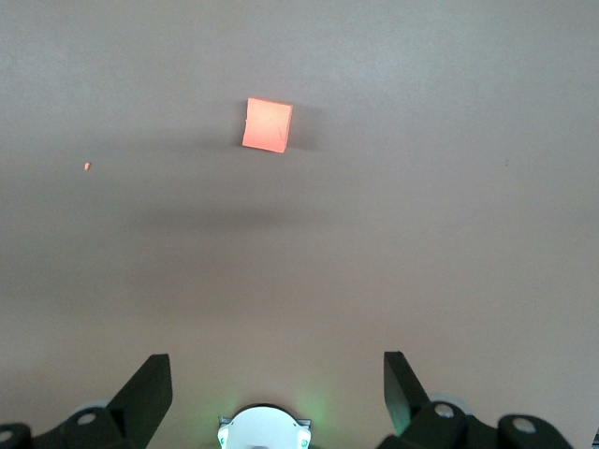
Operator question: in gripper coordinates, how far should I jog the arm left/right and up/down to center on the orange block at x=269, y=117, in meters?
Left: 0.029 meters and up: 0.166 meters
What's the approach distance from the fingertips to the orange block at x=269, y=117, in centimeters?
33.7 centimeters
